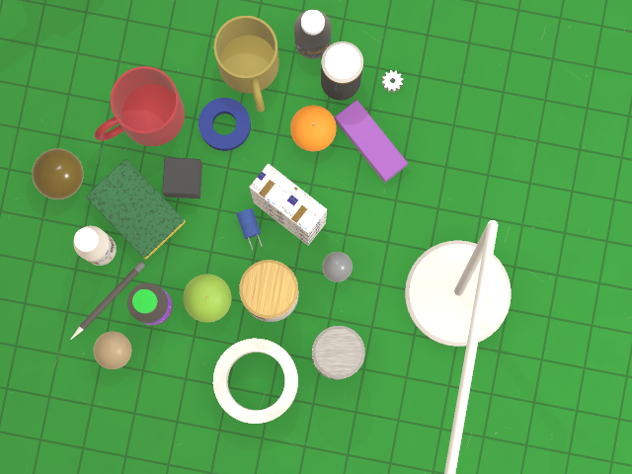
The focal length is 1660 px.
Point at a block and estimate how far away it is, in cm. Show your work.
Position in the image: (182, 178)
Edges: (181, 196), (183, 158)
Apparent size = √((183 - 181)² + (196 - 158)²) = 38 px
Actual size ≈ 5.0 cm
Depth = focal length · actual size / apparent size = 1660 · 5.0 / 38 = 218.4 cm
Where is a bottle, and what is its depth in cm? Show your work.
Position in the image: (312, 34)
Edges: (294, 34), (330, 34)
Apparent size = 330 - 294 = 36 px
Actual size ≈ 4.6 cm
Depth = focal length · actual size / apparent size = 1660 · 4.6 / 36 = 212.1 cm
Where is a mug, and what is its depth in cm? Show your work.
Position in the image: (247, 55)
Edges: (234, 89), (259, 19)
Apparent size = √((259 - 234)² + (89 - 19)²) = 74 px
Actual size ≈ 10.2 cm
Depth = focal length · actual size / apparent size = 1660 · 10.2 / 74 = 228.8 cm
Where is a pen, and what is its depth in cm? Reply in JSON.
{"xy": [109, 298], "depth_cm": 218.9}
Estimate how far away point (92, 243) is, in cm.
206.6
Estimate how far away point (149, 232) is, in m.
2.179
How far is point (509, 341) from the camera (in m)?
2.195
